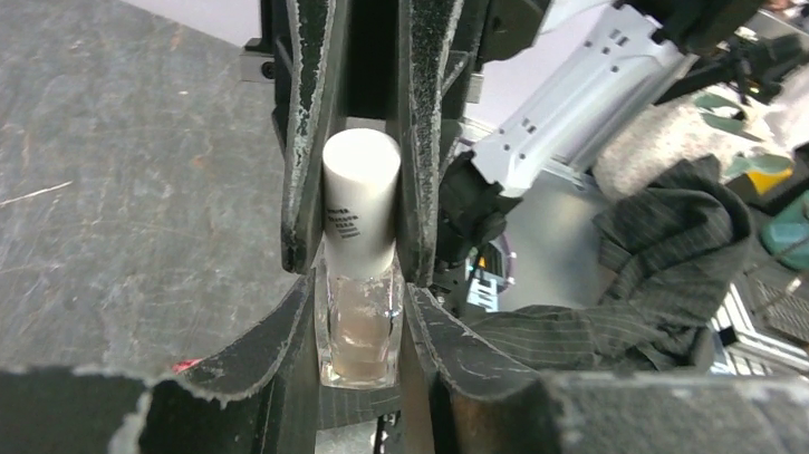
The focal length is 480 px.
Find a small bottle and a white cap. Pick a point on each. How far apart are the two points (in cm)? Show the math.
Small bottle: at (360, 286), depth ≈ 11.0 cm
White cap: at (360, 151), depth ≈ 9.4 cm
Difference in the image plane ≈ 2.8 cm
Depth difference = 11.0 - 9.4 = 1.6 cm
Distance = √(difference in the image plane² + depth difference²) = √(2.8² + 1.6²) = 3.2 cm
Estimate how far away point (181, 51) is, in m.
0.69
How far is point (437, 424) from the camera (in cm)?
7.1
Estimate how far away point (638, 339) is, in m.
0.60
